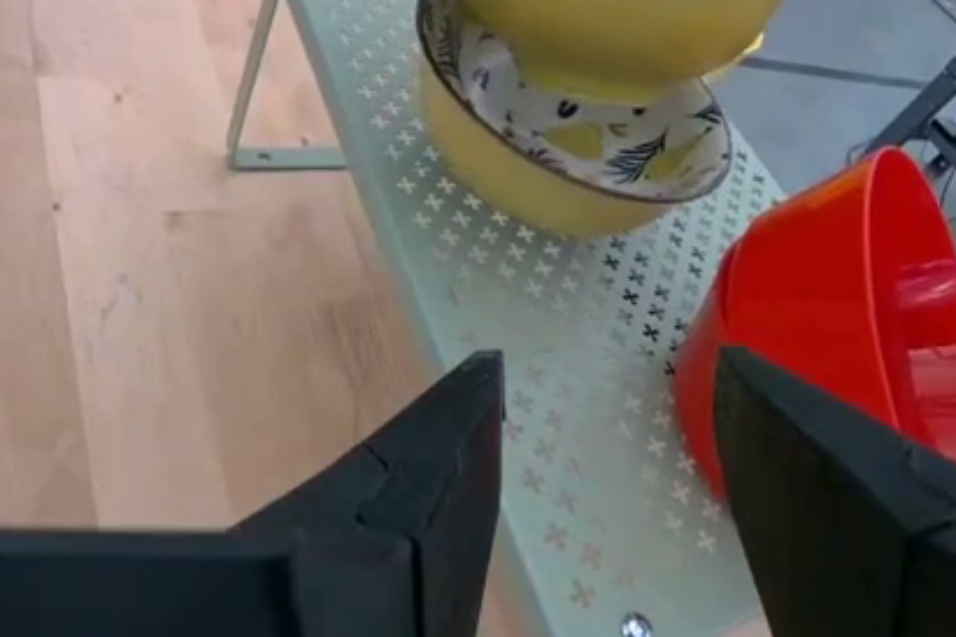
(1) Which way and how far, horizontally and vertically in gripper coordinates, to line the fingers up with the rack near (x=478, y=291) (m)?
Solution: left: 0.028, then down: 0.045
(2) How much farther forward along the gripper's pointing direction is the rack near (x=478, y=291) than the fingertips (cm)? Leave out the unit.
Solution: 13.3
